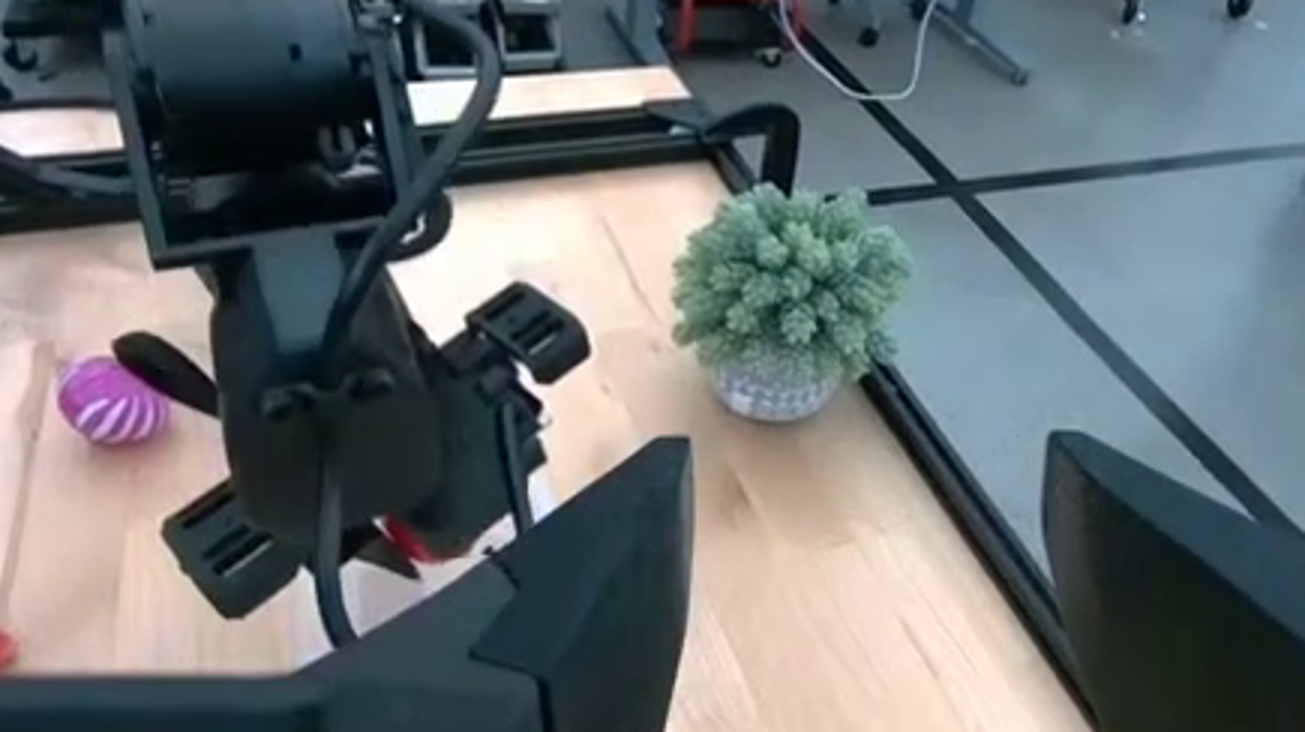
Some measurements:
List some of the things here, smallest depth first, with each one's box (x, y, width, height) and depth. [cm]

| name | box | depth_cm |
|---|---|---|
| purple striped ball | [57, 357, 111, 90] | 52.7 |
| green potted plant | [672, 186, 240, 237] | 55.9 |
| gray storage bin | [495, 15, 66, 57] | 247.3 |

